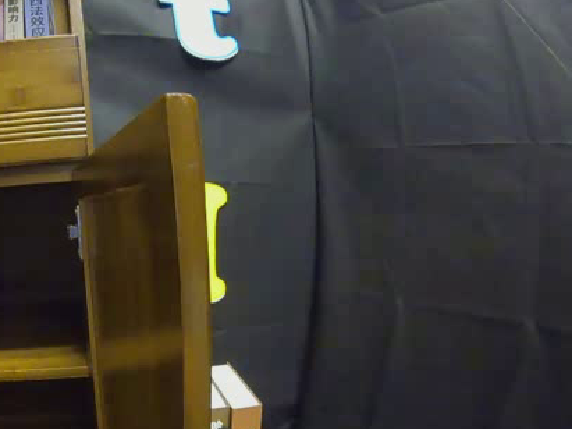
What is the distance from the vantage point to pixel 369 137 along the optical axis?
114.7 cm

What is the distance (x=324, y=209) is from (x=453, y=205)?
397 mm

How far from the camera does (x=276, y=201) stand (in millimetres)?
1195

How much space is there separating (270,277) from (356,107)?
1.848ft

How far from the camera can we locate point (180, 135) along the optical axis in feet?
0.493

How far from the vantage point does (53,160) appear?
0.379 m

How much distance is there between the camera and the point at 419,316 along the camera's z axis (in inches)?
40.04

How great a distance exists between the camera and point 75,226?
394 millimetres

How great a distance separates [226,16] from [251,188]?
1.842ft

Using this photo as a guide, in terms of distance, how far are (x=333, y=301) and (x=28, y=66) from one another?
3.368 ft

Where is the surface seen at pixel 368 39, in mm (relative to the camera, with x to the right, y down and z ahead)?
(267, -524, 1135)

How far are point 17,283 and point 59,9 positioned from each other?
57.4 centimetres

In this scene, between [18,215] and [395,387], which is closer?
[18,215]

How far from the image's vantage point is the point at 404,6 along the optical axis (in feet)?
3.393

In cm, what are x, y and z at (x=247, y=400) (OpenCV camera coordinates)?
(-3.6, 27.7, 55.2)

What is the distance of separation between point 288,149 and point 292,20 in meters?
0.477

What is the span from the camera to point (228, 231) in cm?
112.0

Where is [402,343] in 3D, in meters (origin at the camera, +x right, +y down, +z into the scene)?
(0.311, 0.334, 1.046)

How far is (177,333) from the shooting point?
0.156 metres

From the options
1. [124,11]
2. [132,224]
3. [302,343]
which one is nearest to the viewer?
[132,224]

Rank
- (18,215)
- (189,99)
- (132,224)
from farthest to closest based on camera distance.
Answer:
(18,215), (132,224), (189,99)

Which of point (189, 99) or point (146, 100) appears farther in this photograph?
point (146, 100)

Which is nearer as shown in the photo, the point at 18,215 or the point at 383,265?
the point at 18,215
